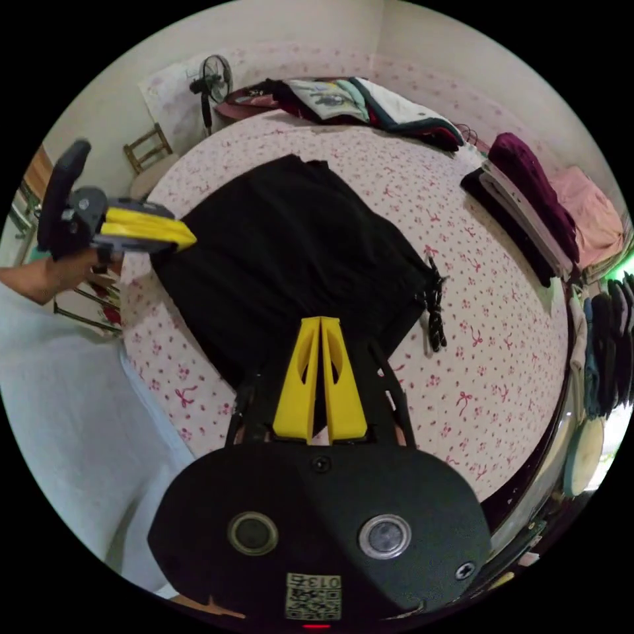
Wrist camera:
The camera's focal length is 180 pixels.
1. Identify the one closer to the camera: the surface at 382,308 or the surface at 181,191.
For the surface at 382,308 versus the surface at 181,191, closer to the camera is the surface at 382,308.
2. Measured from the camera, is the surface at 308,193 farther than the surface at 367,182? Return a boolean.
False
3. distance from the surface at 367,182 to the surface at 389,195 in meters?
In the real scene, the surface at 367,182 and the surface at 389,195 are separated by 0.049m, point to point.
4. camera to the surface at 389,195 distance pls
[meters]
The picture puts the surface at 389,195 at a depth of 0.267m.
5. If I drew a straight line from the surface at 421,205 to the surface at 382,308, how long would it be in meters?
As the crow flies, the surface at 421,205 to the surface at 382,308 is 0.242m.
